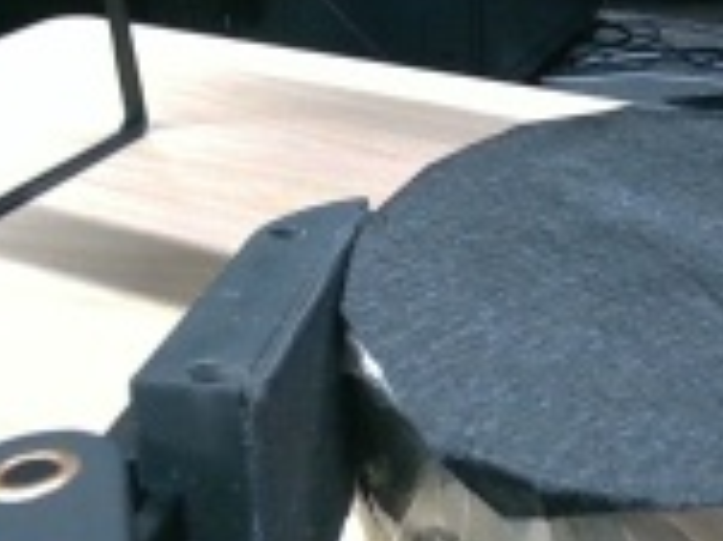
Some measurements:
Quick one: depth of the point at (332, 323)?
8.1 centimetres
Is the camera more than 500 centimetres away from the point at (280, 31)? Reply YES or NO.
NO
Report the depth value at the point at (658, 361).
6.4 centimetres
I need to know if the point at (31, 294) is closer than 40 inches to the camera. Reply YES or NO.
YES
